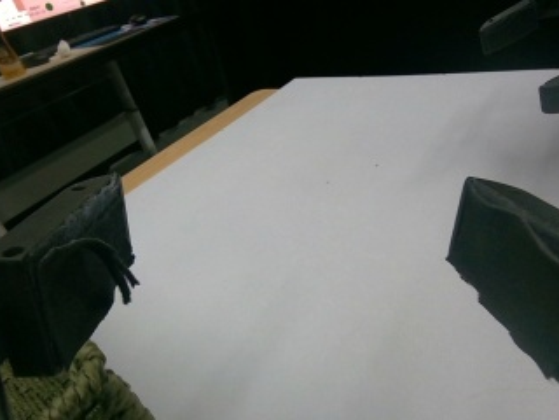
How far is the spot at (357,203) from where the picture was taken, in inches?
I'd say 13.5 inches.
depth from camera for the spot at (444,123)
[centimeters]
Depth: 42.8 centimeters.
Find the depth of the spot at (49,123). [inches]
Its depth is about 61.1 inches.
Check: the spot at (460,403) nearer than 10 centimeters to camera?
Nope
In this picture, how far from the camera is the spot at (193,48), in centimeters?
Approximately 241.9 centimeters.
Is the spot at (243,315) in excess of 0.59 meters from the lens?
Nope
